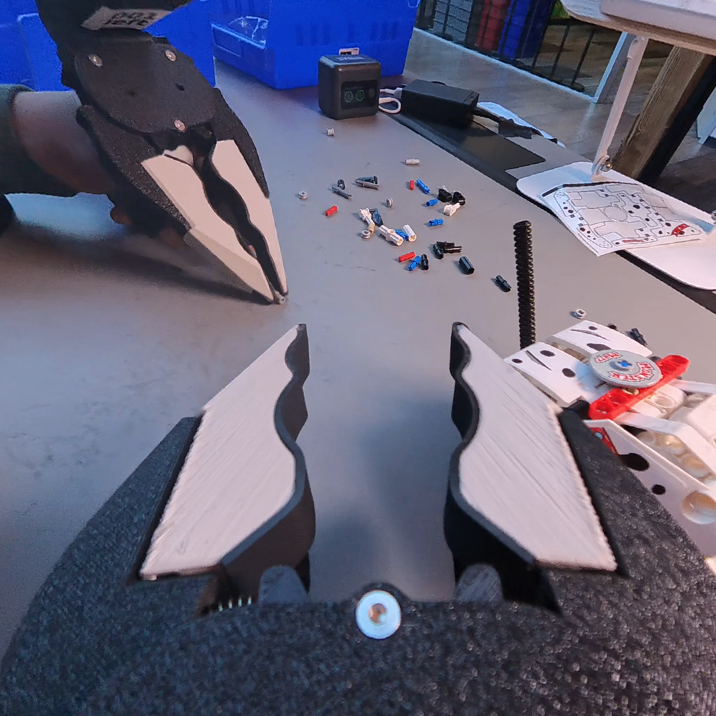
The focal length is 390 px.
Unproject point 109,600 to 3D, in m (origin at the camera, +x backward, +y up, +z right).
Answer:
(-0.059, -0.036, -0.036)

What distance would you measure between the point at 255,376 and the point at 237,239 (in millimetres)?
170

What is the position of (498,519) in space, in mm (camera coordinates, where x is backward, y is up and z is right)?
(-66, -29, 25)

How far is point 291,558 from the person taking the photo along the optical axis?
73 millimetres

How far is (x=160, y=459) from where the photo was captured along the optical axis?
82mm

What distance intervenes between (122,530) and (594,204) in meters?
0.47

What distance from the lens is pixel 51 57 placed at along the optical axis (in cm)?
34.9

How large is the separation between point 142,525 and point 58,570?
0.041 ft

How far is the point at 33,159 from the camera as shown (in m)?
0.27

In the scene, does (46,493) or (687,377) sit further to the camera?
(687,377)

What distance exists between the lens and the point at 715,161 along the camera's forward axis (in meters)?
2.58

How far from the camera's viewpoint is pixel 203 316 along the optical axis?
0.854 ft

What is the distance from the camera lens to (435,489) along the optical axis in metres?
0.19

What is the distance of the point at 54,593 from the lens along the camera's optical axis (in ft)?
0.20

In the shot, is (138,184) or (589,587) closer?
(589,587)

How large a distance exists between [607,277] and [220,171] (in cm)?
31.3

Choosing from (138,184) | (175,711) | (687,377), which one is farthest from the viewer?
(687,377)

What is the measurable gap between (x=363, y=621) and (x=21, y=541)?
0.18m

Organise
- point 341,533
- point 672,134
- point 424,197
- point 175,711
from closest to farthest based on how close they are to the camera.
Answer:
1. point 175,711
2. point 341,533
3. point 424,197
4. point 672,134

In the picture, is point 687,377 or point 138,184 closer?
point 138,184

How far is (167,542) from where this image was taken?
0.216 feet

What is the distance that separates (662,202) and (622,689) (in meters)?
0.50

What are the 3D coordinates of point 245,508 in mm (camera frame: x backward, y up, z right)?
(-71, -27, -20)
